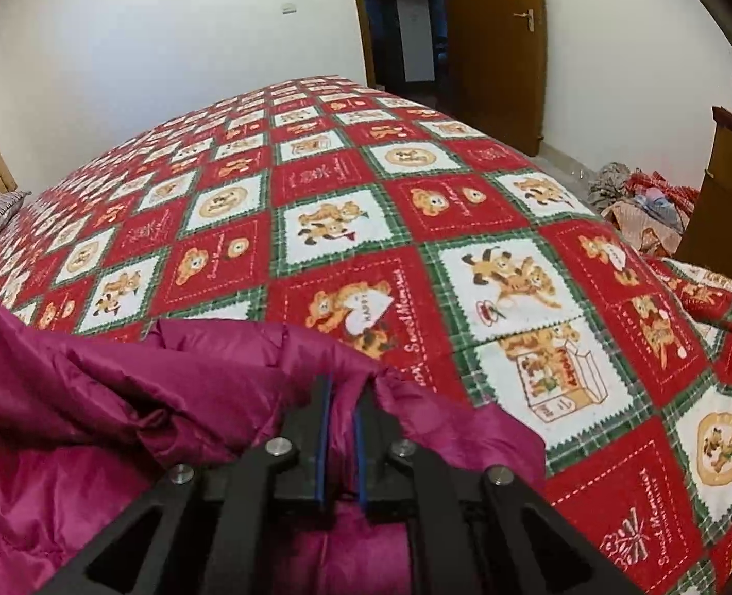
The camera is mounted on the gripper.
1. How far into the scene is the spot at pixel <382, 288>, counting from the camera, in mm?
The spot at pixel <382, 288> sits about 176 mm away.
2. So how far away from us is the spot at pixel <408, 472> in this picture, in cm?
That's 6.9 cm.
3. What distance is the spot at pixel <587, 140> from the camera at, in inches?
Somewhere near 49.7 in.
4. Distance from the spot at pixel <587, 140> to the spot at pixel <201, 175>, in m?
It comes to 1.855 m.
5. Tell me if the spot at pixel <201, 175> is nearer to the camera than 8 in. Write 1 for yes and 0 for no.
0
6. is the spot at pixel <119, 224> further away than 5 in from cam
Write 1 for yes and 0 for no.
1
